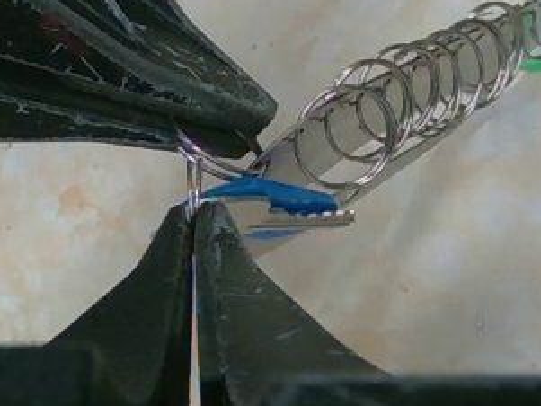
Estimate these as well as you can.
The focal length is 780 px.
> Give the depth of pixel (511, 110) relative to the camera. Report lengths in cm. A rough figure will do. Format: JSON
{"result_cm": 27}
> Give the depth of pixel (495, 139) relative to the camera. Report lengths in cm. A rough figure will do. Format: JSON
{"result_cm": 28}
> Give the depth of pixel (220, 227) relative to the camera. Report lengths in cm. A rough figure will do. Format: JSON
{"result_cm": 13}
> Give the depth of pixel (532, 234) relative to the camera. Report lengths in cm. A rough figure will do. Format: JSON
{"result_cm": 27}
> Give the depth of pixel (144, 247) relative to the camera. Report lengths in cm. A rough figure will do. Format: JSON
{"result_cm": 35}
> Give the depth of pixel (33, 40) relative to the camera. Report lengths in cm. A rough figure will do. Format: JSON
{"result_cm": 13}
